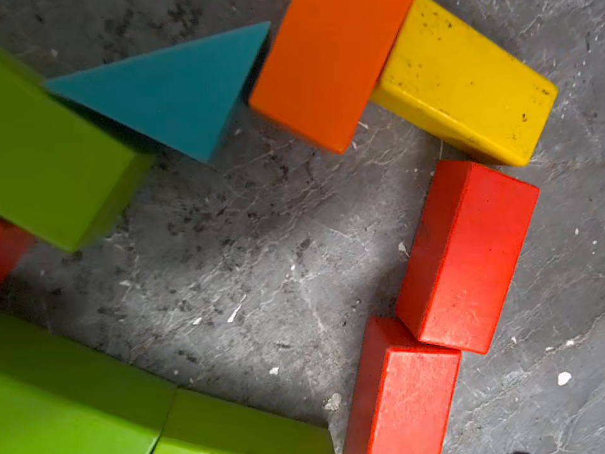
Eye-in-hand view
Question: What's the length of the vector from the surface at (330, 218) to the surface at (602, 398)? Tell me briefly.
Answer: A string stretched from the surface at (330, 218) to the surface at (602, 398) would measure 0.164 metres.

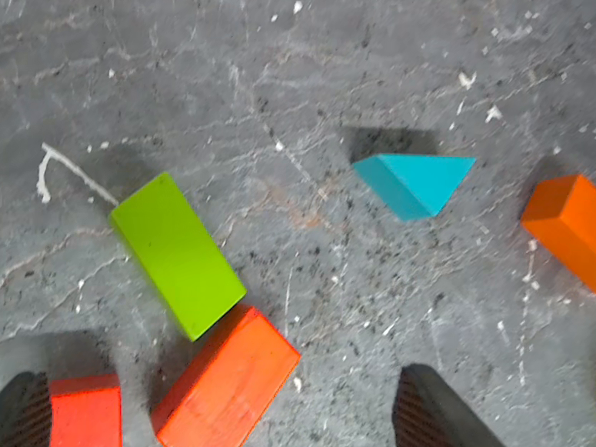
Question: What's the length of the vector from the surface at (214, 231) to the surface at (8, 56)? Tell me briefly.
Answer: A string stretched from the surface at (214, 231) to the surface at (8, 56) would measure 0.128 metres.

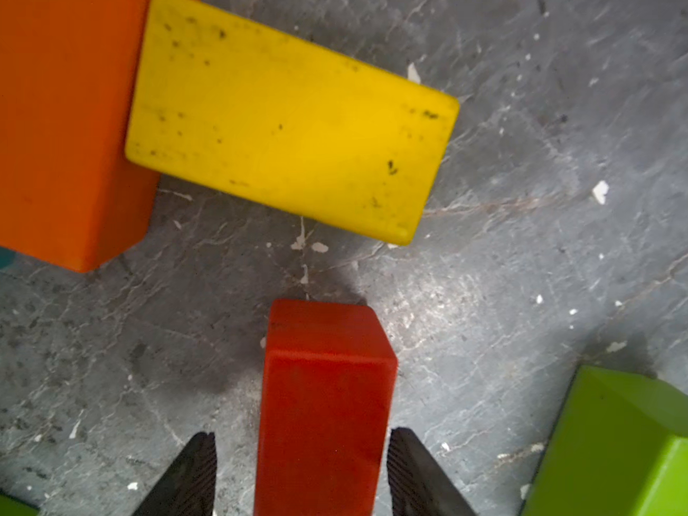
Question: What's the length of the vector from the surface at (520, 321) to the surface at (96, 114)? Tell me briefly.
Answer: A string stretched from the surface at (520, 321) to the surface at (96, 114) would measure 0.120 metres.

